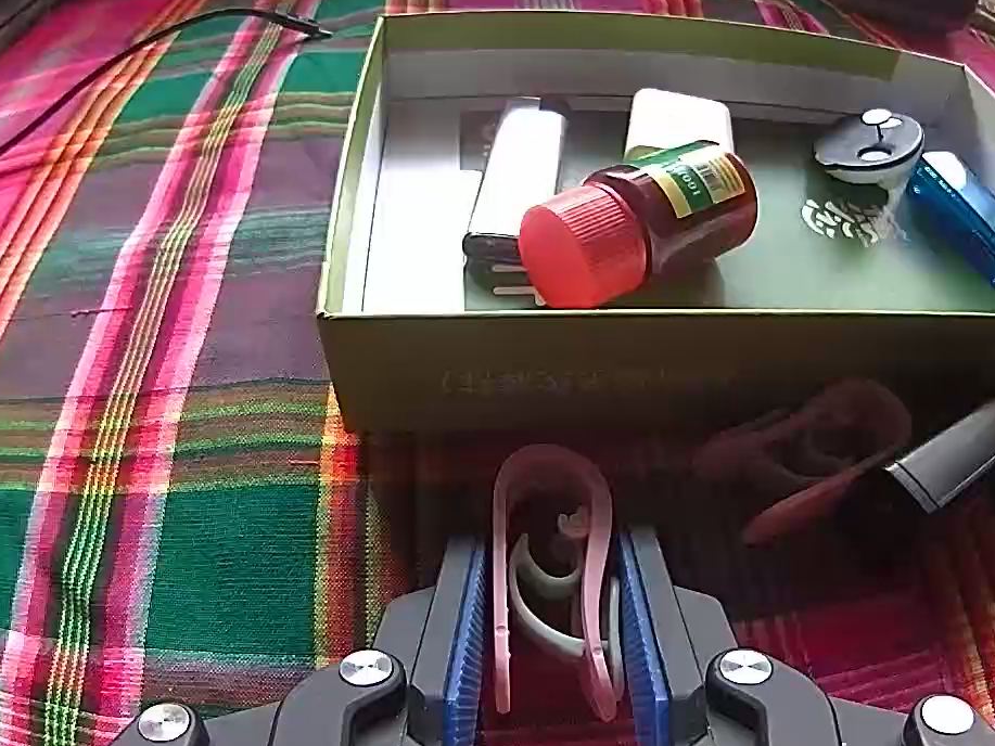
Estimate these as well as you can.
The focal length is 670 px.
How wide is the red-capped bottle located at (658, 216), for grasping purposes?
Looks like 1.1 in.
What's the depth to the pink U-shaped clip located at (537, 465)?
4.9 in or so.
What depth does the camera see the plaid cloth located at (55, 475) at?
5.1 in or so.
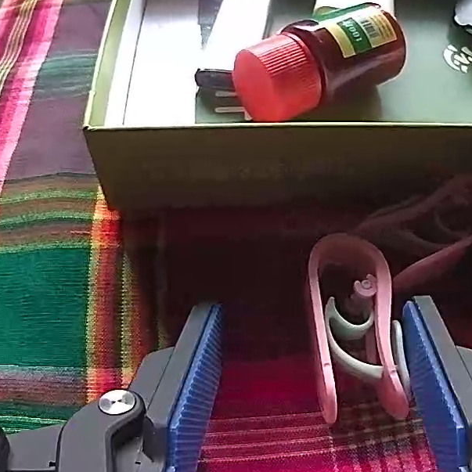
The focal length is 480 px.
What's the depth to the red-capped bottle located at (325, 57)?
5.9 in or so.
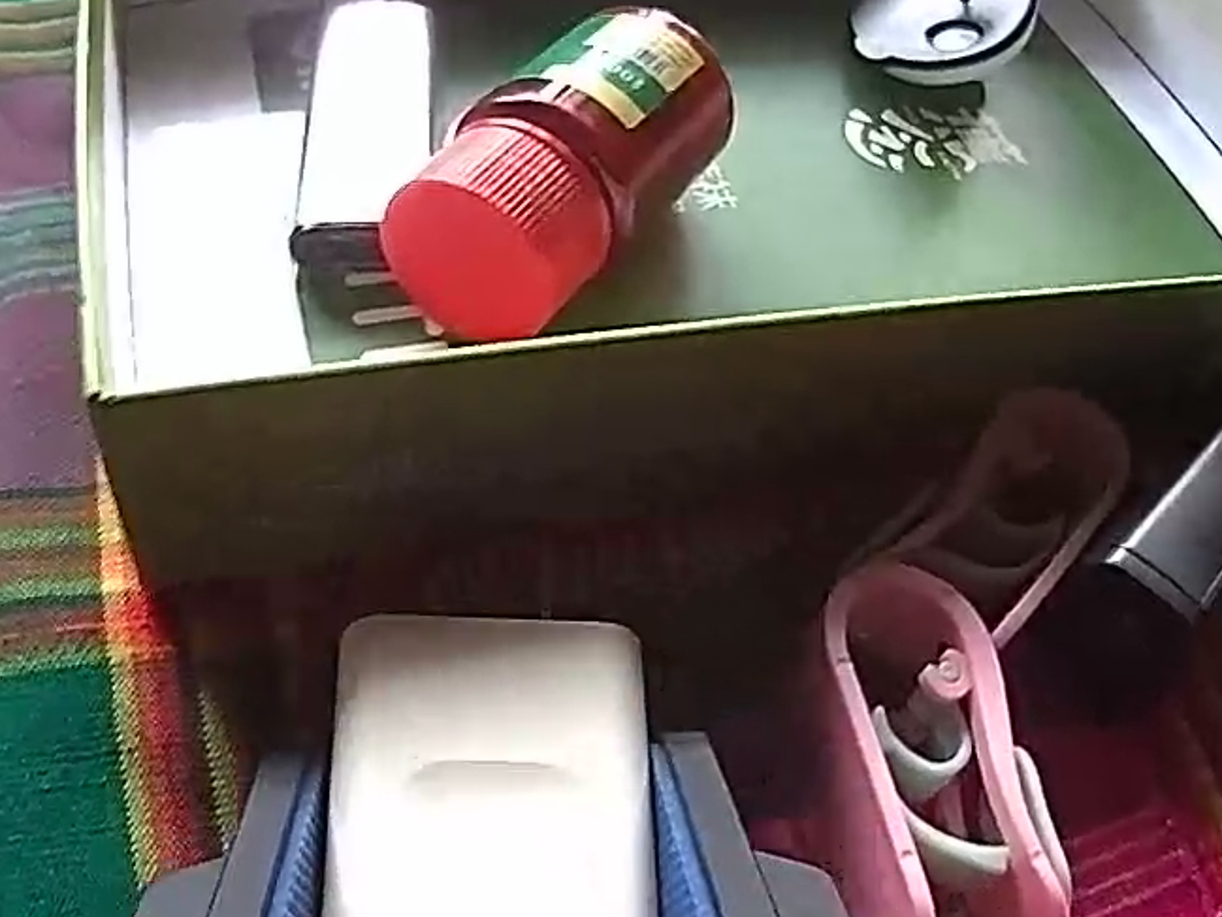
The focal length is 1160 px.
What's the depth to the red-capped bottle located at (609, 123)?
6.1 in or so.
